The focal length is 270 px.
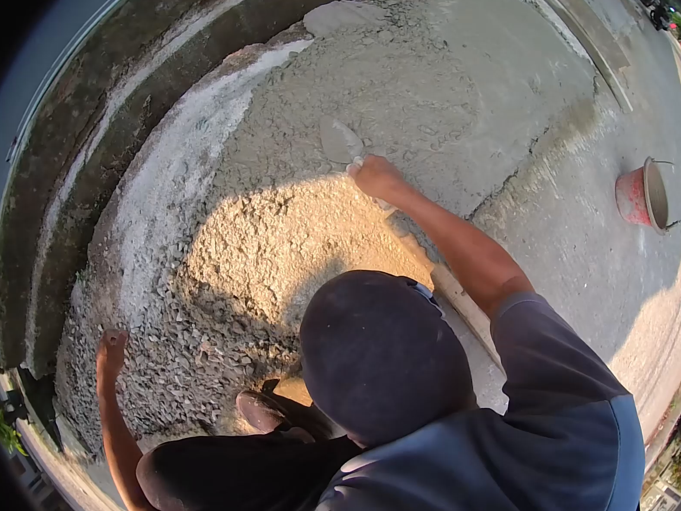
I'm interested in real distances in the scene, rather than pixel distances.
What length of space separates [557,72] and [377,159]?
2.853 feet

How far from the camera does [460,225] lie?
14.76 inches

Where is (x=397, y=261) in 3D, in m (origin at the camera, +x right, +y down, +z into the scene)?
(0.126, 0.013, 0.581)

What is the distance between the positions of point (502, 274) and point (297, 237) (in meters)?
0.420

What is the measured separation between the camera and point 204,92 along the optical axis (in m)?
0.609

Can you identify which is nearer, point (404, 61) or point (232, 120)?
point (404, 61)

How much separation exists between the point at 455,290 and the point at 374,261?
0.187 metres

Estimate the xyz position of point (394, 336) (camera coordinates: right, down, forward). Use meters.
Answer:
(0.040, 0.060, 0.188)

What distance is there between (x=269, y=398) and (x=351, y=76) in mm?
829

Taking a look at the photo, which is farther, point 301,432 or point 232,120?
point 232,120

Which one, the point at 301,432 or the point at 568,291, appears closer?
the point at 301,432

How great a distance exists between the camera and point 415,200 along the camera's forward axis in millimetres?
403

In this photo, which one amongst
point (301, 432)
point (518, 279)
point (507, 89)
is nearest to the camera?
point (518, 279)

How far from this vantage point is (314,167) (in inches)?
22.37

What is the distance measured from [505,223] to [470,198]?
112 millimetres

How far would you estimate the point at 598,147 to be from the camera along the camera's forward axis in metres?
0.546

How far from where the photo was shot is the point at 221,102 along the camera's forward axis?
0.610 metres

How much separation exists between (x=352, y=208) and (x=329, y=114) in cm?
23.6

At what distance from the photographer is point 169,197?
0.627 m

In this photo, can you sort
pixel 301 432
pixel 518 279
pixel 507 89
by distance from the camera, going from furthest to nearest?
pixel 507 89, pixel 301 432, pixel 518 279

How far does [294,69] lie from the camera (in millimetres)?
572

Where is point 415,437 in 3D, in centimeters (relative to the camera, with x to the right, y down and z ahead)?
(7.1, 18.5, 21.5)

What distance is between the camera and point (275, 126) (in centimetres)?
57.3
